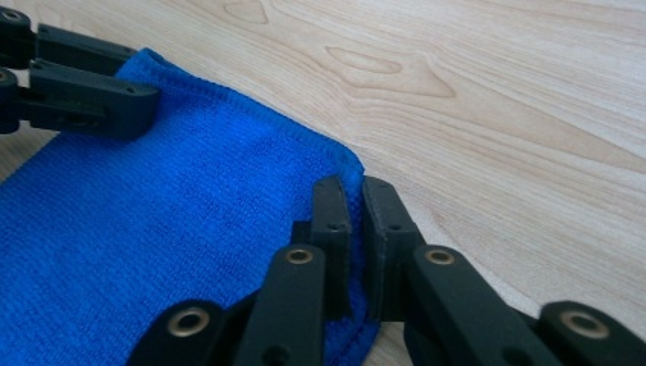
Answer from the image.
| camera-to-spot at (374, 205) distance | 8 cm |
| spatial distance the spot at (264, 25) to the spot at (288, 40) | 2 cm |
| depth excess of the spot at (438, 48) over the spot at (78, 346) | 6 cm |
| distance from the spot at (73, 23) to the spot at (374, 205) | 21 cm |
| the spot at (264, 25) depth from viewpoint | 17 cm |
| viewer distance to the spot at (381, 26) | 15 cm |
